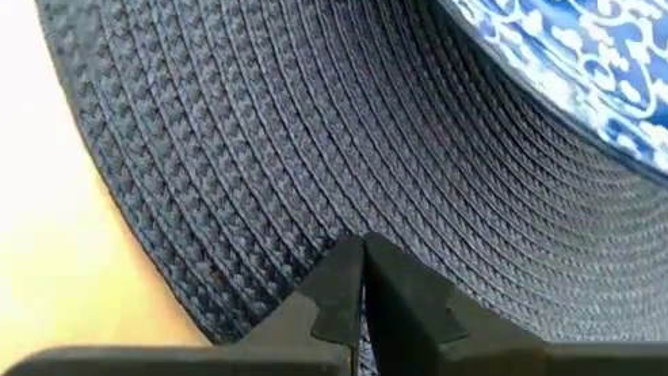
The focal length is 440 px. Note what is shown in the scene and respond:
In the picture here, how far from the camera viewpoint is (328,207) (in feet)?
0.322

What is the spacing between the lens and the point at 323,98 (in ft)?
0.326

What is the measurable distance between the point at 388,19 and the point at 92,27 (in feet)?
0.221

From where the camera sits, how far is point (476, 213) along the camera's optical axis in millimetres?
120

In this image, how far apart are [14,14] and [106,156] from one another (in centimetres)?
2.9

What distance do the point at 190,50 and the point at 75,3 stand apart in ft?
0.070

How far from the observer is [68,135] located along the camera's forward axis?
2.98 inches

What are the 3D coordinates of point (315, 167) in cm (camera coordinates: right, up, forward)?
(-0.4, 0.5, 9.7)

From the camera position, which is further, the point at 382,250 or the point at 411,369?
the point at 382,250

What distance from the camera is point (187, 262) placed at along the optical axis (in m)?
0.082

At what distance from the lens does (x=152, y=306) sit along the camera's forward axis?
0.081m

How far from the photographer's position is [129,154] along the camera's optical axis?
0.079m

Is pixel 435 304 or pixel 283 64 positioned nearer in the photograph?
pixel 435 304

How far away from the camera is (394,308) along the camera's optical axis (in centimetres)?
7.4

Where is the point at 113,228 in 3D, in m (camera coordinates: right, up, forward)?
(-0.040, -0.007, 0.078)

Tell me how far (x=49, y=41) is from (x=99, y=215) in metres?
0.032

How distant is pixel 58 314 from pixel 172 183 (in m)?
0.029

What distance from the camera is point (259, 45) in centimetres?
9.3

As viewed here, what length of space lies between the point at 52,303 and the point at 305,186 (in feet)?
0.170

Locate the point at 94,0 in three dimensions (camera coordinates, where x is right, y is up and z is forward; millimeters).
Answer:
(-44, 34, 78)
